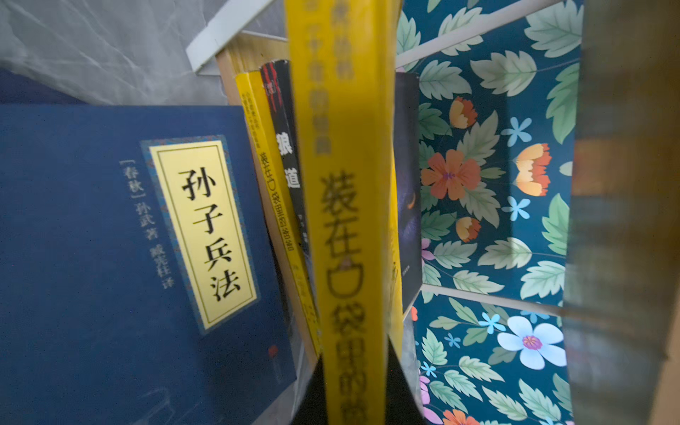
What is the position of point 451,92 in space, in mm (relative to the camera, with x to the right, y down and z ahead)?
(129, -141, 324)

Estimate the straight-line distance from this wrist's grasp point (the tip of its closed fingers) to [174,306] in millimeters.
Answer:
91

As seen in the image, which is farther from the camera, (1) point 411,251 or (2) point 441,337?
(2) point 441,337

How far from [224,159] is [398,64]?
0.221m

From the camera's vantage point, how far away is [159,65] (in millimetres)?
131

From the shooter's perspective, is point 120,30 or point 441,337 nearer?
point 120,30

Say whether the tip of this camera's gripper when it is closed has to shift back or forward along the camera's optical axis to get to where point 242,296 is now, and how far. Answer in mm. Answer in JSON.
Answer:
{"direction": "forward", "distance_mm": 49}

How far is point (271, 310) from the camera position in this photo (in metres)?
0.160

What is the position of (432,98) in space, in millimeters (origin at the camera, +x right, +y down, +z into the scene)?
(108, -140, 338)

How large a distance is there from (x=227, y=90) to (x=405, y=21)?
295 millimetres

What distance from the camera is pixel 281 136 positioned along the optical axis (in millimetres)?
129

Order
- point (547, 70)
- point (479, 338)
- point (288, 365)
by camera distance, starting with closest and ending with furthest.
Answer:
1. point (288, 365)
2. point (547, 70)
3. point (479, 338)

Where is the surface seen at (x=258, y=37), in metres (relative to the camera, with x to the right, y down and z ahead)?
(-0.057, -0.091, 0.139)

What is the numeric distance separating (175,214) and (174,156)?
0.083 ft

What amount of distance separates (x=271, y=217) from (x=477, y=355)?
1.480 ft

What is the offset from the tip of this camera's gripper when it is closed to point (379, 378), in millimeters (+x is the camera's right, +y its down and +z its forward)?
(7, -13, -40)

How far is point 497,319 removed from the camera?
0.385 m

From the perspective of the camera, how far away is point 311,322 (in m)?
0.168

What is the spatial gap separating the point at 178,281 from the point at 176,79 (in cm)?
10.6

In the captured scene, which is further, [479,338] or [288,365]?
[479,338]

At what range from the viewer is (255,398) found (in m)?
0.156

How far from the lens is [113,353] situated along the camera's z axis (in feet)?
0.328

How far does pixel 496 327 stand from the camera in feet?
1.280

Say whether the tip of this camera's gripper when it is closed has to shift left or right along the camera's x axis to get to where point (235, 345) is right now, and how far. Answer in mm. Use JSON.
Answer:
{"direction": "left", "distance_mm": 71}

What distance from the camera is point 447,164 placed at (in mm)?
353

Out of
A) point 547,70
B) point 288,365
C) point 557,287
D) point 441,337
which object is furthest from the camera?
point 441,337
